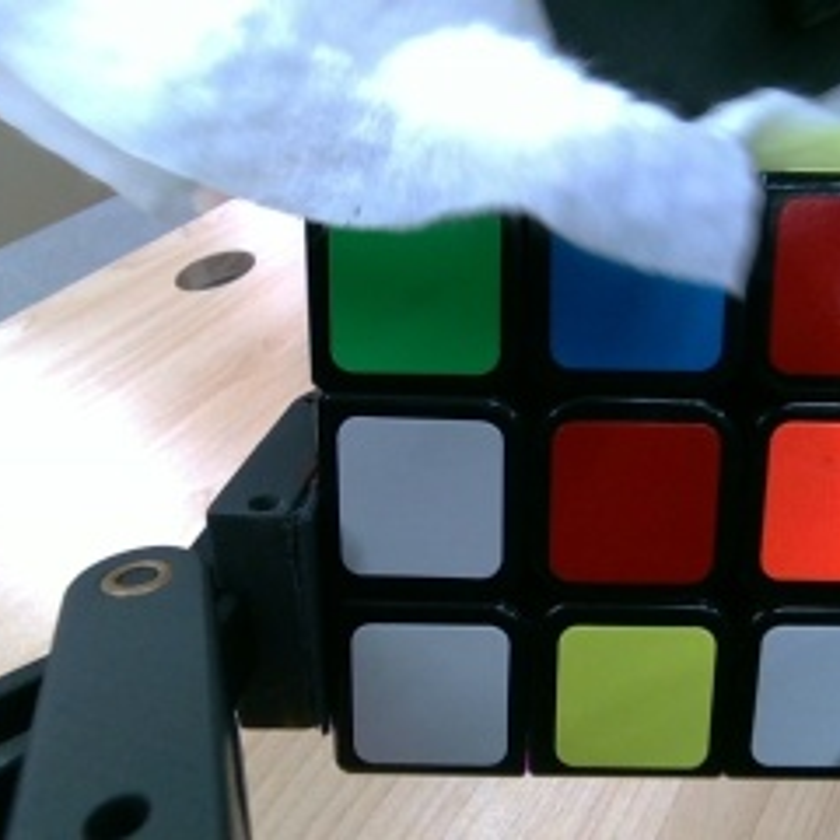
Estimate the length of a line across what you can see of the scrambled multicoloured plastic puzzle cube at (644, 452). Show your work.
Physical size ≈ 5.3 cm
Edge pixels: (644, 274), (644, 771)
Size in pixels = 771 - 274 = 497 px
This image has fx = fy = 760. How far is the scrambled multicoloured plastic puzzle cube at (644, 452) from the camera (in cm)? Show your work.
Distance = focal length · physical size / size in pixels = 760 · 5.3 / 497 = 8.1 cm
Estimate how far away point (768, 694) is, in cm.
8.0
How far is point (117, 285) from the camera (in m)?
0.47
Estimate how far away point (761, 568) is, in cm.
7.8
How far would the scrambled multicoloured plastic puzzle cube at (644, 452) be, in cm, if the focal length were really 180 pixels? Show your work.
Distance = focal length · physical size / size in pixels = 180 · 5.3 / 497 = 1.9 cm
